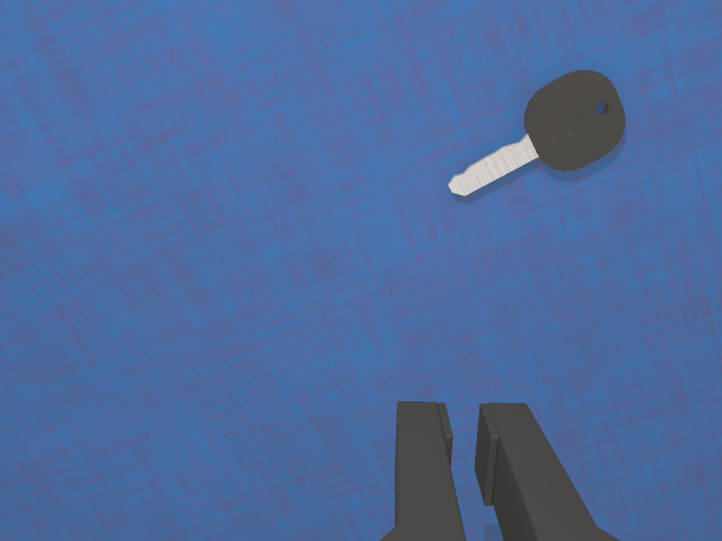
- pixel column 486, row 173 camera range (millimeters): 181
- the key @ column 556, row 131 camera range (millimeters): 175
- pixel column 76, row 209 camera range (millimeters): 191
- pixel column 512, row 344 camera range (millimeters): 205
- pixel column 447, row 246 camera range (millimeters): 192
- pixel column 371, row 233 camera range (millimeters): 191
